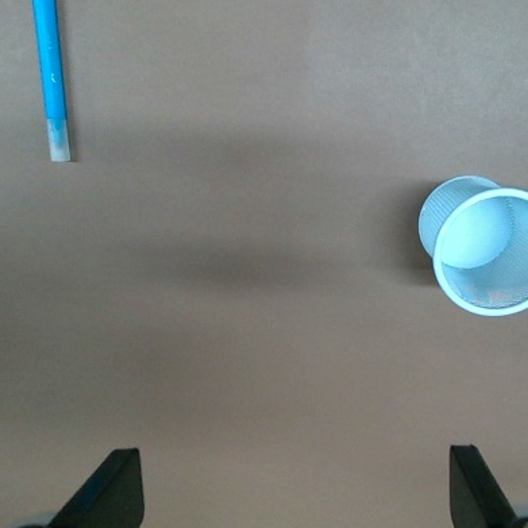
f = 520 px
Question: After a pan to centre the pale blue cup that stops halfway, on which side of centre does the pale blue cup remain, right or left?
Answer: right

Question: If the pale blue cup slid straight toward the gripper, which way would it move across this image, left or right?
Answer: left

